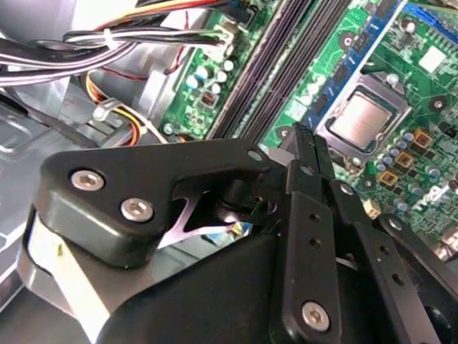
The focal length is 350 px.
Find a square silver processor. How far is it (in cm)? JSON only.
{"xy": [360, 122], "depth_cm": 23.7}
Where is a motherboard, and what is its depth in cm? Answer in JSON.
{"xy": [420, 67], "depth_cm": 22.3}
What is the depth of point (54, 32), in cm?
24.3
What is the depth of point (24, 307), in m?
0.213
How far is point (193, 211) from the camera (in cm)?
10.9
